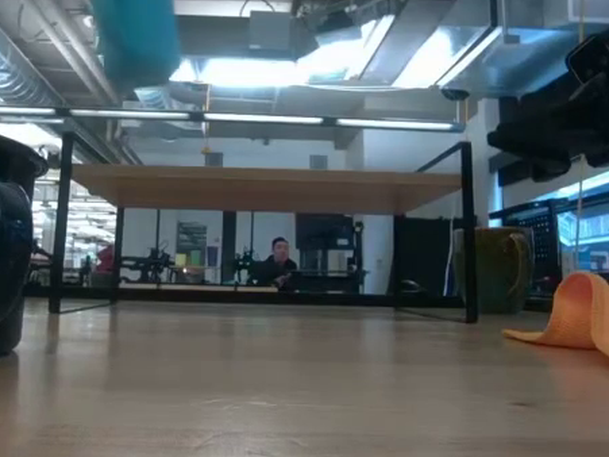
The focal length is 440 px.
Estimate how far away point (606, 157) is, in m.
0.38
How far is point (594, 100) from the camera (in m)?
0.35
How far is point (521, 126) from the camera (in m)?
0.37
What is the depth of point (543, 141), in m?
0.36
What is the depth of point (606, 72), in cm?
37.5
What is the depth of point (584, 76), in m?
0.40
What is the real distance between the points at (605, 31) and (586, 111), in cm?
7.1
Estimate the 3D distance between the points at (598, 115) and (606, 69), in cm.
6.4
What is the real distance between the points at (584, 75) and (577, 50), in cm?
2.3
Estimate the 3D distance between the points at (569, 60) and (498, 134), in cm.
11.7
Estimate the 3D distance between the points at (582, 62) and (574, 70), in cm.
1.2
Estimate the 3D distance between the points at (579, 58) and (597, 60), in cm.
1.8
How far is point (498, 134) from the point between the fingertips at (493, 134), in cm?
1.2
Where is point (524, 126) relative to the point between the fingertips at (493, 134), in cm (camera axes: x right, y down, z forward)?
1.6, -0.3, -1.8
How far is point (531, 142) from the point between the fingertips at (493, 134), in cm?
3.0
